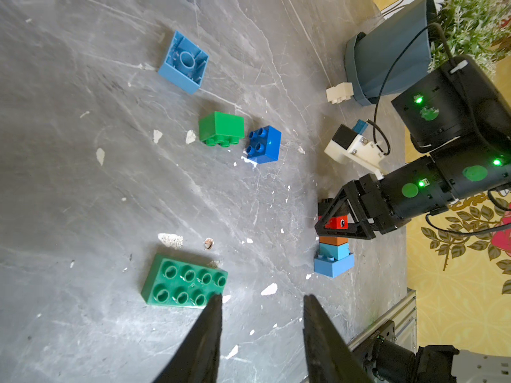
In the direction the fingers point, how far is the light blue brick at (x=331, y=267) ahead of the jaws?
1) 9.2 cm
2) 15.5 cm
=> 2
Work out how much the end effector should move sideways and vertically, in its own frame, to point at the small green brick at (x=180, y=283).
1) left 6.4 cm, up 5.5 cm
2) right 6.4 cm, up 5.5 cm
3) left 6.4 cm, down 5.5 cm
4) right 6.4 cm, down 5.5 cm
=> 3
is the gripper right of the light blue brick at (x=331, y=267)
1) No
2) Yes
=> 1
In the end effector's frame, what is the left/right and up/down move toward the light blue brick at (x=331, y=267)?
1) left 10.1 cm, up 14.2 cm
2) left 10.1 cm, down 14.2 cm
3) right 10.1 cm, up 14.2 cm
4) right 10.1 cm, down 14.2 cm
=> 4
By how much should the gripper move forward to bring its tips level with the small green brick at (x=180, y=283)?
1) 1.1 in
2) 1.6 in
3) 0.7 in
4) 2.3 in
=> 4
